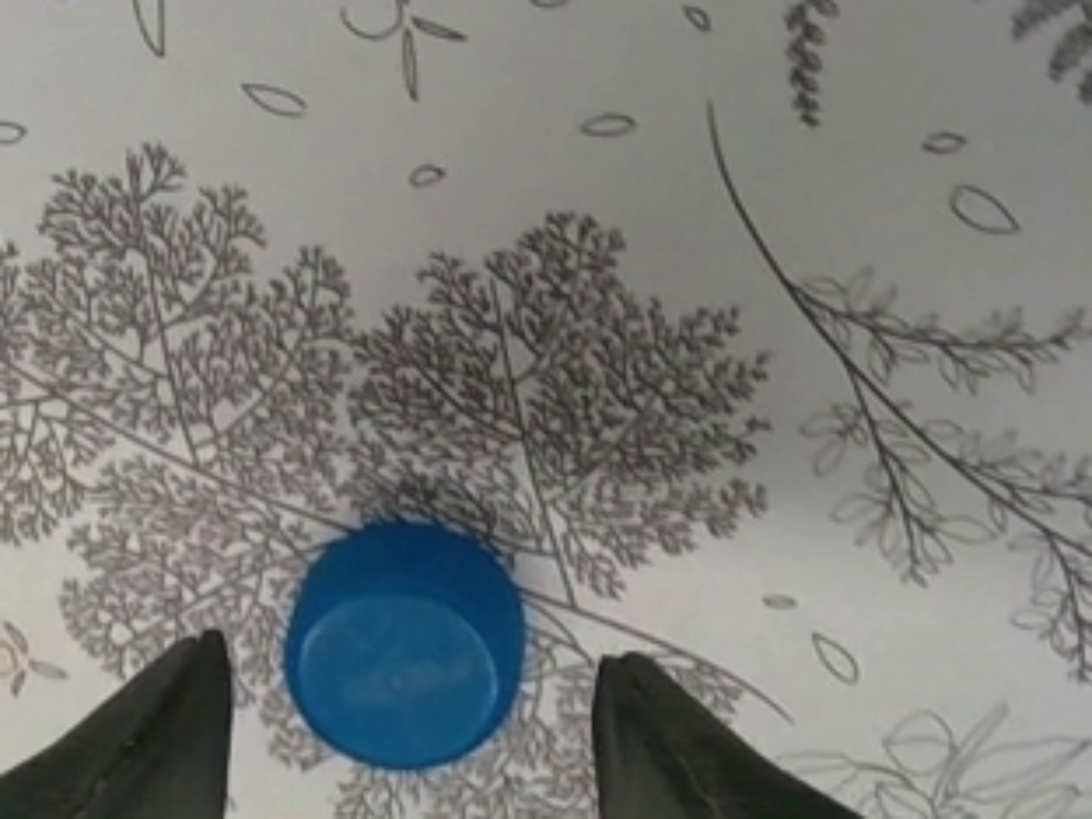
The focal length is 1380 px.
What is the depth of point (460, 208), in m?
0.16
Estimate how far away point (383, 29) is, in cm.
15.4
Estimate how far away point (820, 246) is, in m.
0.16
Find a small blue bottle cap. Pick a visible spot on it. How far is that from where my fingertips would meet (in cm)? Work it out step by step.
Where the fingertips would meet: at (410, 676), depth ~ 14.9 cm
Small blue bottle cap: at (407, 610), depth ~ 16.8 cm
Ahead = object depth - fingertip depth = 16.8 - 14.9 = 1.9 cm
Right of the fingertips ~ -0.1 cm
Down from the fingertips ~ -0.6 cm
Distance = sqrt(ahead**2 + right**2 + down**2) = sqrt(1.9**2 + (-0.1)**2 + (-0.6)**2) = 2.0 cm
